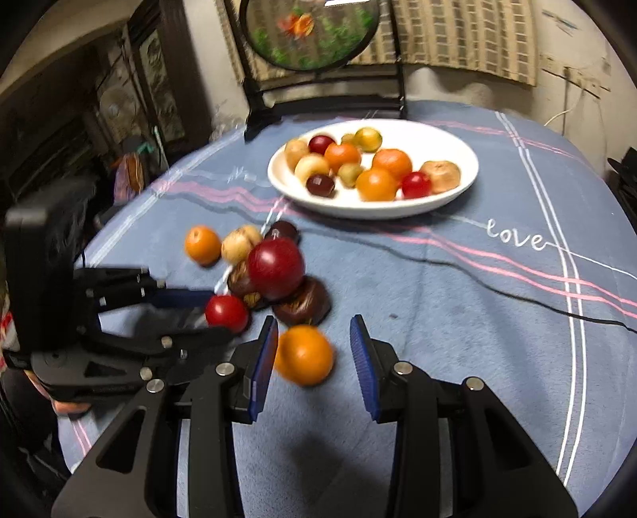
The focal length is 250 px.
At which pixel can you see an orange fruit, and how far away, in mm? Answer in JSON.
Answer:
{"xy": [304, 354], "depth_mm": 125}

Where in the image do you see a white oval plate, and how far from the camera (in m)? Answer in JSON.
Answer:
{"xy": [466, 187], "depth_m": 0.186}

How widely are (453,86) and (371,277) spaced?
41.69 inches

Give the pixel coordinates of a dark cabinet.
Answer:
(179, 66)

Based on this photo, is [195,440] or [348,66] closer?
[195,440]

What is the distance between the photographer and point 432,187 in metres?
0.213

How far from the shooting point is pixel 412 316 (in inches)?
6.07

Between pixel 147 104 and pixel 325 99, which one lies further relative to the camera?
pixel 147 104

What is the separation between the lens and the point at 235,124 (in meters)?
1.349

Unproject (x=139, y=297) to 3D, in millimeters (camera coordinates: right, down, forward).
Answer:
(-131, 27, 147)

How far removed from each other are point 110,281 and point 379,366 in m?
0.191

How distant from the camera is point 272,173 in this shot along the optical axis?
26.5cm

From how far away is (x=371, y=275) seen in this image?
187 millimetres

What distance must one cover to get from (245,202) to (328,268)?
156 millimetres

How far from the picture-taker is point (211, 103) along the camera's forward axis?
4.362 feet

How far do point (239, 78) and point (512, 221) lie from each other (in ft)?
4.719

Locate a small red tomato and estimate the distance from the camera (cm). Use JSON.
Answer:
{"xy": [226, 313], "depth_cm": 16.1}

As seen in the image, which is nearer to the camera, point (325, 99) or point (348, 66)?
point (325, 99)

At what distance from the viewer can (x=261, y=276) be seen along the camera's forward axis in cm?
14.8

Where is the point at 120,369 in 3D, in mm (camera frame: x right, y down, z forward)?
(-101, 57, 87)

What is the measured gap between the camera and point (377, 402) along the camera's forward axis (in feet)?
0.216
